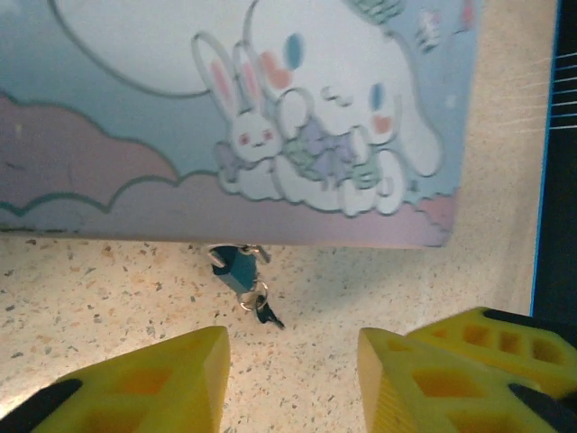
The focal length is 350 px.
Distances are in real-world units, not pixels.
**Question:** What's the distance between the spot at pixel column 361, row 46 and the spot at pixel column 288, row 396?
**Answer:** roughly 18.2 cm

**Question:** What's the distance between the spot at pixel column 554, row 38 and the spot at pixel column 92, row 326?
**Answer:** roughly 67.9 cm

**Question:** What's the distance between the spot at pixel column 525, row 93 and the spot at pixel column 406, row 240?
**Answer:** roughly 44.3 cm

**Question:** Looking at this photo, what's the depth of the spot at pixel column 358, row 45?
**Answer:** About 9.7 cm from the camera.

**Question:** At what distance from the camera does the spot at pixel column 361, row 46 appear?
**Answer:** The depth is 9.9 cm.

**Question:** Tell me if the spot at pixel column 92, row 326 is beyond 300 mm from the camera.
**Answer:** No.

